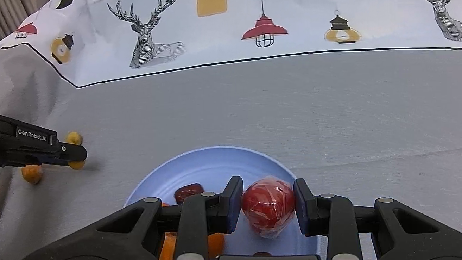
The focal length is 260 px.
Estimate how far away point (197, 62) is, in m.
0.45
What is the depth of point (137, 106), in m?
0.39
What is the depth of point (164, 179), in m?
0.27
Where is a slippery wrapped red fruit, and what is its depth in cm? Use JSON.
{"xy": [268, 206], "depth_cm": 12.5}
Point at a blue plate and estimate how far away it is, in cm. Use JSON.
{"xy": [215, 159], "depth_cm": 28.0}
